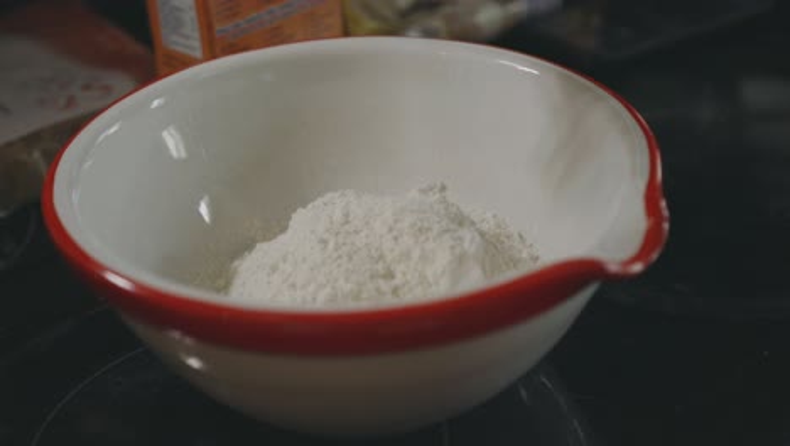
Question: Looking at this photo, what's the depth of the white flour seen at [378, 252]?
[A] 734 mm [B] 497 mm
Answer: B

Question: Estimate depth: pixel [750, 242].
[A] 384 mm [B] 646 mm
Answer: B

Question: Report the depth value at pixel [691, 321].
[A] 582 mm [B] 1081 mm
Answer: A

Question: How far away from the viewer does pixel [451, 88] sit?
[A] 1057 mm [B] 580 mm
Answer: B

Question: Let me know the depth of pixel [232, 17].
[A] 652 mm [B] 1064 mm
Answer: A

